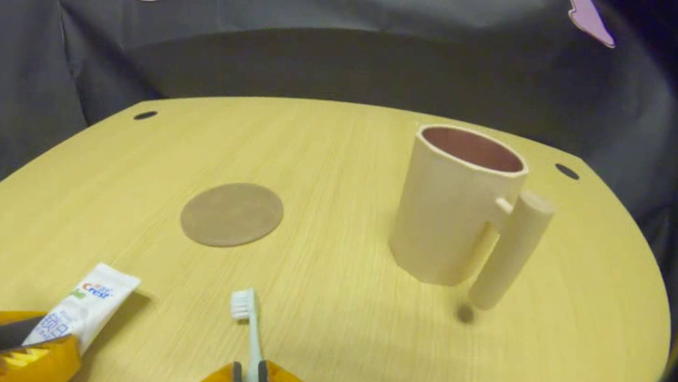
[request] how far away is the pale toothbrush located at (x=252, y=328) from the beige cup located at (x=455, y=206)
Reply in plain English.
[reply] Close to 13.8 cm.
[request] Find the depth of the wooden table located at (x=328, y=332). Reply in plain English.
[reply] It's roughly 15.5 cm from the lens.
[request] So how far is the round brown coaster located at (x=232, y=214) from the wooden table located at (x=328, y=332)? Reply in plain English.
[reply] The distance is about 14.4 cm.
